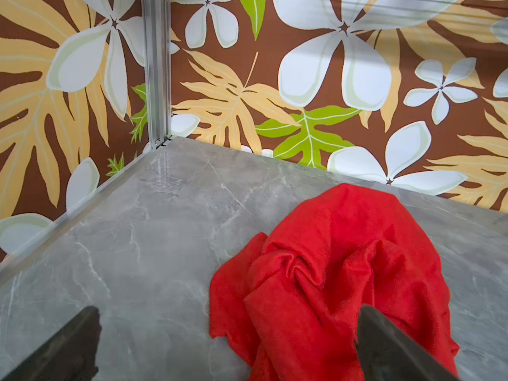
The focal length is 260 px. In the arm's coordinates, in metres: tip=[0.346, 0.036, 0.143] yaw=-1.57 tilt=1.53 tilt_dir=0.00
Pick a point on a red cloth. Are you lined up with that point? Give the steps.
Red cloth: pixel (274, 327)
Spot straight below the gripper: below the picture
Error right in the picture: about 0.040 m
Error up in the picture: about 0.048 m
Picture right, in the arm's axes = (cos(yaw), sin(yaw)) = (cos(-1.57), sin(-1.57)) = (0.001, -1.000)
Picture up, in the arm's axes = (-sin(yaw), cos(yaw)) = (1.000, 0.001)
Move = error right * picture right + error up * picture up = 0.040 * (0.001, -1.000) + 0.048 * (1.000, 0.001) = (0.048, -0.040) m
New position = tip + move = (0.346, 0.036) + (0.048, -0.040) = (0.394, -0.004) m
Distance to move = sqrt(0.048^2 + (-0.040)^2) = 0.062 m
Lined up (within 0.02 m)? 0.062 >= 0.02, so no
